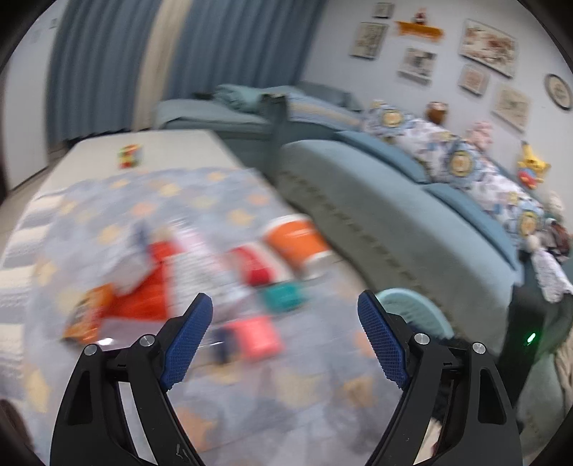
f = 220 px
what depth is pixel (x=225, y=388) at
around 19.0 cm
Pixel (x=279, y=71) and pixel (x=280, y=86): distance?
around 52.9 cm
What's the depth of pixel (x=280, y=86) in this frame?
around 169.4 cm
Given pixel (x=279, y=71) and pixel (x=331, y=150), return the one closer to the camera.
pixel (x=331, y=150)
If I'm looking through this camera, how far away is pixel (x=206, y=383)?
around 18.8 cm
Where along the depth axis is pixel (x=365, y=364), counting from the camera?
around 25.2 cm
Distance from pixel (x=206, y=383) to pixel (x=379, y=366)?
around 22.7 cm
